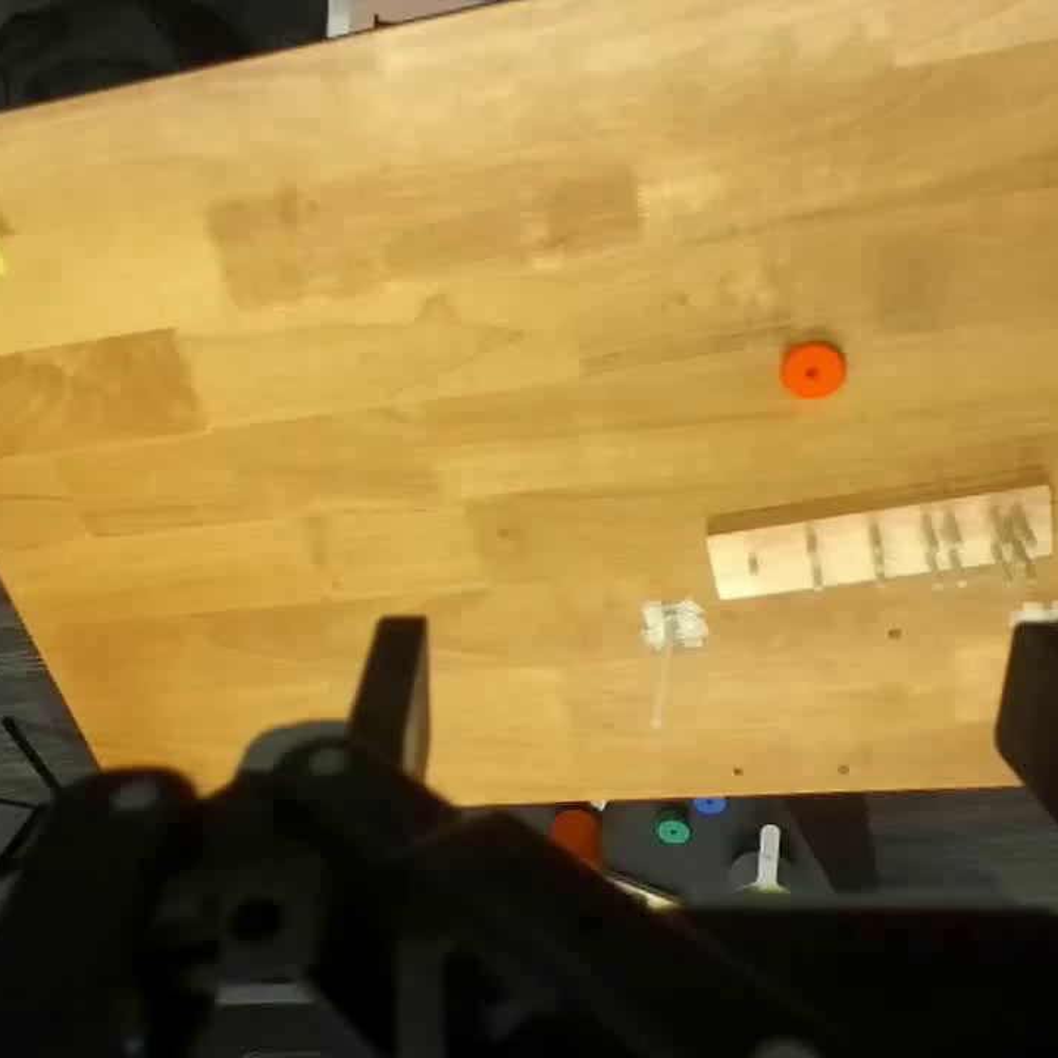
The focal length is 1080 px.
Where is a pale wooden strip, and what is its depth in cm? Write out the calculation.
Pixel: (847, 557)
Opposite edges: (709, 555), (1054, 532)
Size in the image = √((1054 - 709)² + (555 - 532)²) = 346 px
Physical size ≈ 21.9 cm
Depth = focal length · physical size / size in the image = 1080 · 21.9 / 346 = 68.4 cm
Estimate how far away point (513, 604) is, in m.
0.806
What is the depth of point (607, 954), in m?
0.081
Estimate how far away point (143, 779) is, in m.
0.108
